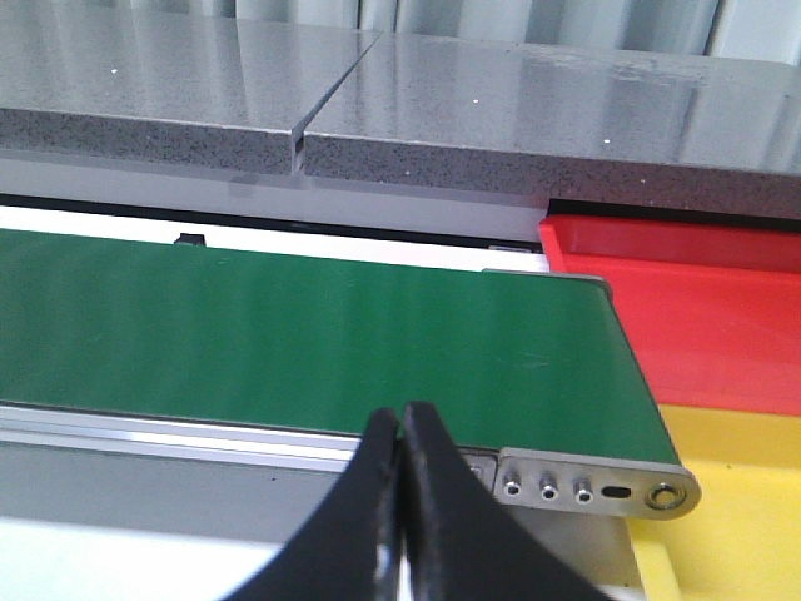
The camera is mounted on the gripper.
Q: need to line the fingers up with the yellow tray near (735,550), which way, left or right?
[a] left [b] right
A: [b] right
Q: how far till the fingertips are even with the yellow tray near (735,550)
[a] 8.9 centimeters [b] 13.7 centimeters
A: [b] 13.7 centimeters
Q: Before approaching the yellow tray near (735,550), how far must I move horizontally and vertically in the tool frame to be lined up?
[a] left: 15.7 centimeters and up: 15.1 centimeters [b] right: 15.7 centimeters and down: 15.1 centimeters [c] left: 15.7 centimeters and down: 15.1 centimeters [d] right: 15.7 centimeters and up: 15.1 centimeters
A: [b] right: 15.7 centimeters and down: 15.1 centimeters
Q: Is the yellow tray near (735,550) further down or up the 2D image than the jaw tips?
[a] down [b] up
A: [a] down
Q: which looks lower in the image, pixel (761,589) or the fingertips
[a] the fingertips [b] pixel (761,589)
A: [b] pixel (761,589)
